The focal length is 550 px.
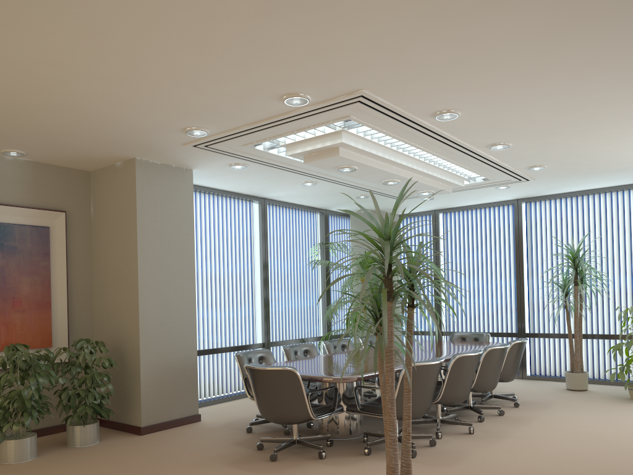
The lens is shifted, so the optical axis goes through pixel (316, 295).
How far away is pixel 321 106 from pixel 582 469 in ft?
12.0

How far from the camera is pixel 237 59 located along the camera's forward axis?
11.9ft

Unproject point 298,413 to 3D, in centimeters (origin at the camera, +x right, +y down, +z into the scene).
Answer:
(-16, 104, 482)

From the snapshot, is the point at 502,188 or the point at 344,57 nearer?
the point at 344,57

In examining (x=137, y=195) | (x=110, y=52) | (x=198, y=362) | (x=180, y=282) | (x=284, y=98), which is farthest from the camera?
(x=198, y=362)

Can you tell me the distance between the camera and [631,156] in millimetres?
6514

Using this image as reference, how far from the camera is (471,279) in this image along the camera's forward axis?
985 centimetres

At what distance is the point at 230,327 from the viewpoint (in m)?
8.04

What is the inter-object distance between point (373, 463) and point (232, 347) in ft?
12.2

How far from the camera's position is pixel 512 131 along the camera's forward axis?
5380 mm

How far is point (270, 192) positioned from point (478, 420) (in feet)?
14.2

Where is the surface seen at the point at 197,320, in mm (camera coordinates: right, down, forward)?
(-1656, 341, 7584)

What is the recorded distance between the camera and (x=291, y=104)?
14.5 ft

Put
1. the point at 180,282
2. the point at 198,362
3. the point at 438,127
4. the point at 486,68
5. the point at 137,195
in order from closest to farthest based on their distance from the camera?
1. the point at 486,68
2. the point at 438,127
3. the point at 137,195
4. the point at 180,282
5. the point at 198,362

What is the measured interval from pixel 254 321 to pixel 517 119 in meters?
4.88

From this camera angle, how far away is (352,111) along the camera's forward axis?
4.68 meters

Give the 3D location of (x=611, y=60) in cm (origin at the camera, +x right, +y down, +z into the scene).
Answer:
(206, -163, 380)

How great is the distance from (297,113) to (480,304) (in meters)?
6.24

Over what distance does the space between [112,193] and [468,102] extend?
4.03 m

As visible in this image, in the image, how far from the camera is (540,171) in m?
7.18

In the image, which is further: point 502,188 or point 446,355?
point 502,188

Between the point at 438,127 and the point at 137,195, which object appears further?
the point at 137,195

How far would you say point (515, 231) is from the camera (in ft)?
30.3
